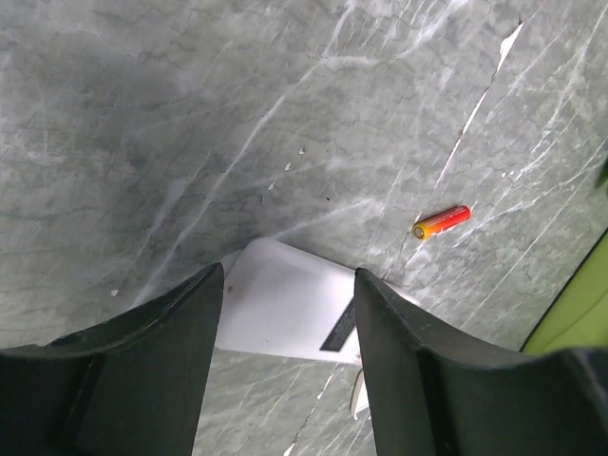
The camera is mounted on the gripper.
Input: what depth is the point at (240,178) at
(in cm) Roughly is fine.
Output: I'd say 15 centimetres.
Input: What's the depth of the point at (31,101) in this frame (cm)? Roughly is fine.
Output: Approximately 10 centimetres.
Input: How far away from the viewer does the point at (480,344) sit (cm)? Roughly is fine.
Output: It's roughly 8 centimetres from the lens.
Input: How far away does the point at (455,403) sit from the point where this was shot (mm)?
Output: Somewhere near 55 millimetres.
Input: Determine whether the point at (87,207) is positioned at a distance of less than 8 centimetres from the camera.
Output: no
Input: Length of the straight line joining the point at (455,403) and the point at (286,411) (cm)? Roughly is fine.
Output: Roughly 22 centimetres in a straight line.
